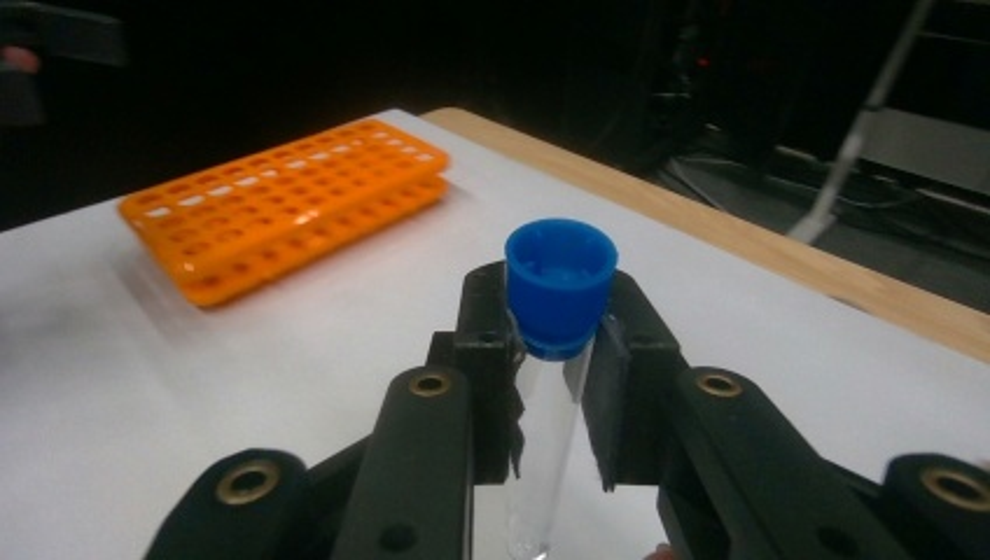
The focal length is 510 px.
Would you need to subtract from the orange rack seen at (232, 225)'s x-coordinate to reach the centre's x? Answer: no
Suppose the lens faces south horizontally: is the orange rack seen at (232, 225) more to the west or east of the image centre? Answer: east
